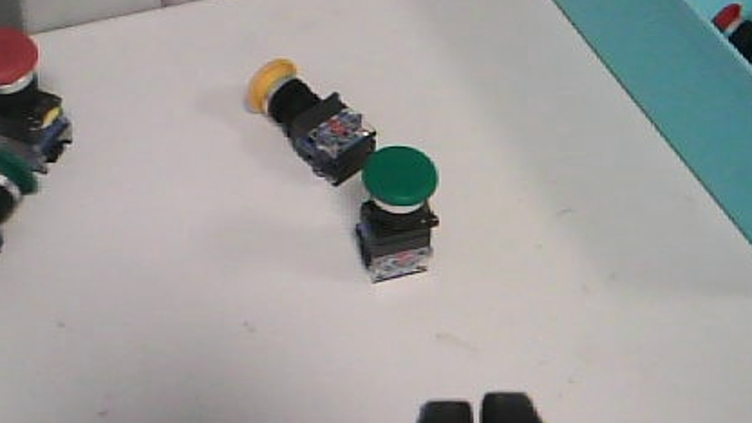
What's the actual width across the green-capped button at [400, 178]? Reply in plain English.
=> Looks like 37 mm.
What's the z-distance of the green-capped button at [400, 178] from the camera? Reply in plain English.
=> That's 441 mm.
